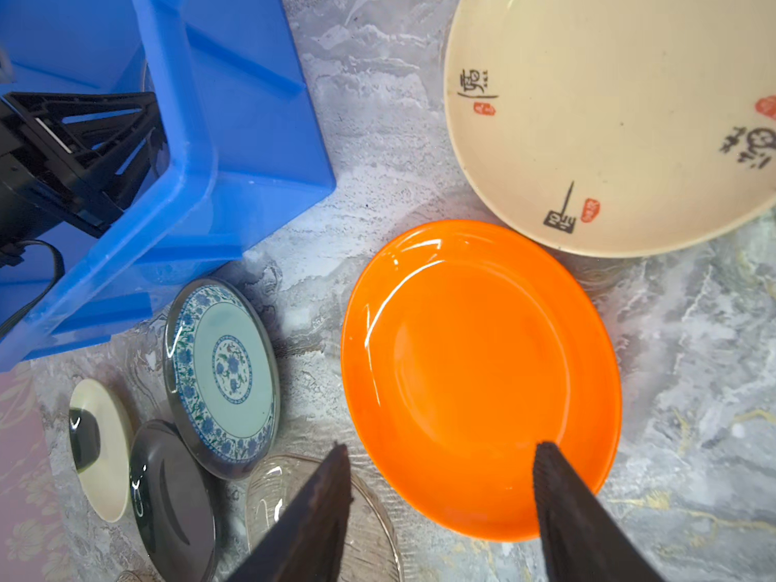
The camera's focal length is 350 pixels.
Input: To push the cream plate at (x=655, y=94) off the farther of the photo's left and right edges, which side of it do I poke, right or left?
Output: Right
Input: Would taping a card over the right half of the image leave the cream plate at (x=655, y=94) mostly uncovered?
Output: No
